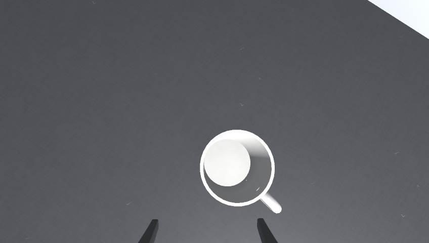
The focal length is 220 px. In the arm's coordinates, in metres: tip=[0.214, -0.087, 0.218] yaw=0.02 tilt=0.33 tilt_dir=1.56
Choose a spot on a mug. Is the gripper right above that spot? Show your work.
Mug: pixel (239, 170)
Spot straight below the gripper: (207, 185)
Gap right in the picture ~ 0.044 m
Gap up in the picture ~ 0.021 m
Picture right, in the arm's axes = (cos(yaw), sin(yaw)) = (cos(0.02), sin(0.02)) = (1.000, 0.020)
Picture up, in the arm's axes = (-sin(yaw), cos(yaw)) = (-0.020, 1.000)
Move = gap right * picture right + gap up * picture up = 0.044 * (1.000, 0.020) + 0.021 * (-0.020, 1.000) = (0.044, 0.022) m
New position = tip + move = (0.214, -0.087) + (0.044, 0.022) = (0.258, -0.065) m
Distance to move = sqrt(0.044**2 + 0.022**2) = 0.049 m
Lined up (within 0.02 m)? 0.049 >= 0.02, so no
